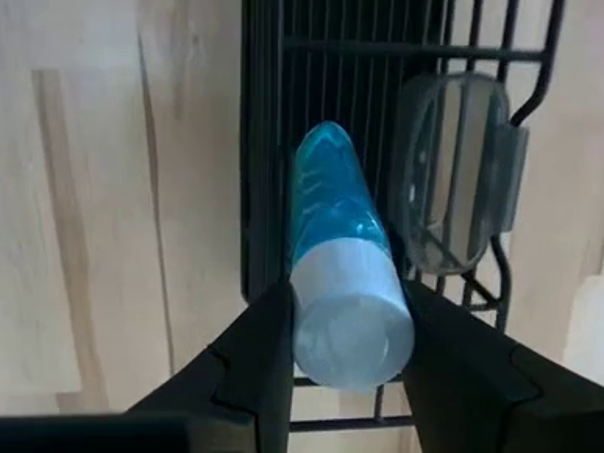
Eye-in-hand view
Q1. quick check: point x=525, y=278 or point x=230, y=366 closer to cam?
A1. That's point x=230, y=366.

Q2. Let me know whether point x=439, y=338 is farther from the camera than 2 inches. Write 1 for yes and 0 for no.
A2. 1

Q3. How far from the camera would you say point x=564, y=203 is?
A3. It's 10.1 inches away.

